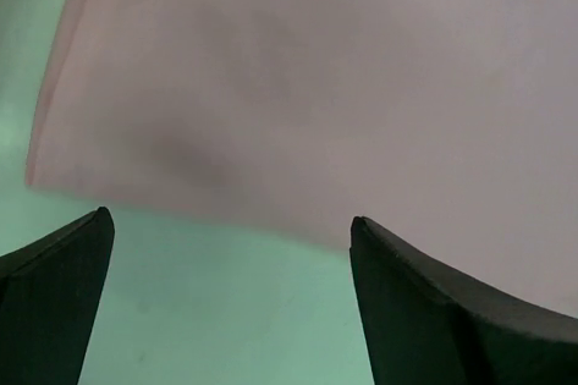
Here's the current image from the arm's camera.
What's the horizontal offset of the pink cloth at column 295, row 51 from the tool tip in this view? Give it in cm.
right 3 centimetres
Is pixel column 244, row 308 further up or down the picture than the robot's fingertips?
down
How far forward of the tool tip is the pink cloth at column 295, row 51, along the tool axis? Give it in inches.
7 inches
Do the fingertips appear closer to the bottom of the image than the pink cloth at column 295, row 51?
yes
